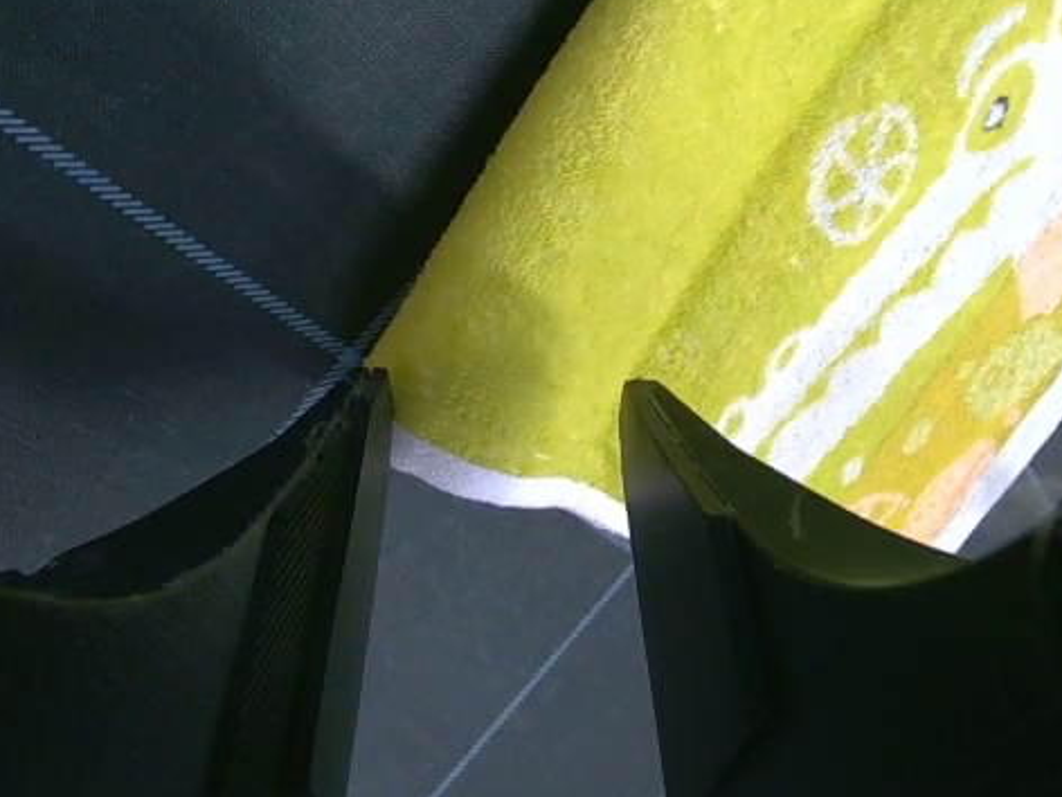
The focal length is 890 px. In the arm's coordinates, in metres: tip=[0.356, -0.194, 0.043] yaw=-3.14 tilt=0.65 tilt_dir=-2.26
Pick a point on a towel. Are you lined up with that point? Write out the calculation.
Towel: pixel (833, 176)
Going straight down, the gripper lands at: (470, 354)
Gap right in the image ~ 0.092 m
Gap up in the image ~ 0.021 m
Image right, in the arm's axes = (cos(yaw), sin(yaw)) = (cos(-3.14), sin(-3.14)) = (-1.000, -0.002)
Image up, in the arm's axes = (-sin(yaw), cos(yaw)) = (0.002, -1.000)
Move = gap right * image right + gap up * image up = 0.092 * (-1.000, -0.002) + 0.021 * (0.002, -1.000) = (-0.092, -0.021) m
Goal = tip + move = (0.356, -0.194) + (-0.092, -0.021) = (0.264, -0.215) m
Distance to move = sqrt((-0.092)**2 + (-0.021)**2) = 0.094 m
Lined up (within 0.02 m)? 0.094 >= 0.02, so no
